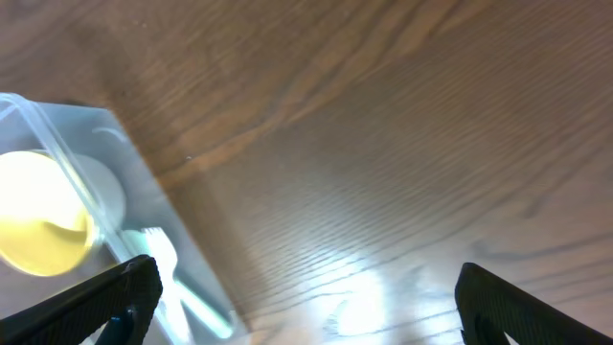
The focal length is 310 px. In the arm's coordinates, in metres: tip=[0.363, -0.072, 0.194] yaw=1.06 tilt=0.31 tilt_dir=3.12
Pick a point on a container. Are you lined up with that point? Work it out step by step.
Container: at (71, 132)
Going straight down, the gripper lands at: (337, 175)
Gap right in the image ≈ -0.247 m
Gap up in the image ≈ 0.037 m
Image right, in the arm's axes = (cos(yaw), sin(yaw)) = (cos(1.06), sin(1.06)) = (0.489, 0.872)
Image up, in the arm's axes = (-sin(yaw), cos(yaw)) = (-0.872, 0.489)
Move = gap right × image right + gap up × image up = -0.247 × (0.489, 0.872) + 0.037 × (-0.872, 0.489) = (-0.153, -0.197) m
New position = tip + move = (0.363, -0.072) + (-0.153, -0.197) = (0.210, -0.269) m
Distance to move = √((-0.153)² + (-0.197)²) = 0.249 m
Lined up (within 0.02 m)? 0.249 ≥ 0.02, so no
